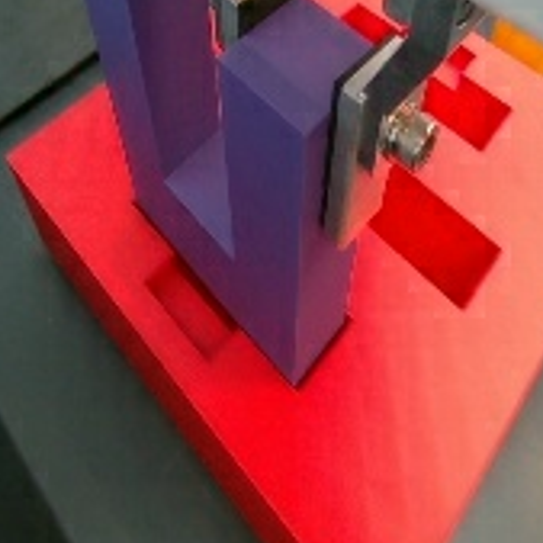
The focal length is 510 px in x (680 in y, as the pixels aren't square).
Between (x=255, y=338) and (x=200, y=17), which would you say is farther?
(x=255, y=338)

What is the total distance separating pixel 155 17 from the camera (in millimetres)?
158

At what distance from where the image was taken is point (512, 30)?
33.7 centimetres

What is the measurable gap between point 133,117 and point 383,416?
0.125 m

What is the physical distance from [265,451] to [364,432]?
0.037m

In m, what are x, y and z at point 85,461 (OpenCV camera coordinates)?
(-0.086, 0.066, 0.231)

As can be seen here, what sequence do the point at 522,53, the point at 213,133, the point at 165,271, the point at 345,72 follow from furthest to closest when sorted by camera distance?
the point at 522,53 > the point at 165,271 > the point at 213,133 > the point at 345,72

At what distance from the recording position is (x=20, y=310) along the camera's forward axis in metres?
0.268

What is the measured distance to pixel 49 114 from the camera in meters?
0.338

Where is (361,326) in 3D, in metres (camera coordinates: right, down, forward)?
(0.036, 0.017, 0.203)

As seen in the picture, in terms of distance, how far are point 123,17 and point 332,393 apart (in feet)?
0.398

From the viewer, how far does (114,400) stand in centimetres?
24.5

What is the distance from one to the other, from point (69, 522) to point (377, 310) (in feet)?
0.493

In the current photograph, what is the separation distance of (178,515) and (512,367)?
146 mm

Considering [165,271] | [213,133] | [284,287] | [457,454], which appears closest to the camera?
[284,287]

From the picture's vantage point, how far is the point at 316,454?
0.179 meters

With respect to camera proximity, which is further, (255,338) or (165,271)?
(165,271)

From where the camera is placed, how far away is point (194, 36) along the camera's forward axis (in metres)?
0.174

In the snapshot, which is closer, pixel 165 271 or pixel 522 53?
pixel 165 271

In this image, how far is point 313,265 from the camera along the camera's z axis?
0.150 m

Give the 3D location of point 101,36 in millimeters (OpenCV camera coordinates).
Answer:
(-60, -62, 175)

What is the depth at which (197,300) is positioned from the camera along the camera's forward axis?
0.773 ft

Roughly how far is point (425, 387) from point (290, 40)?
4.47 inches
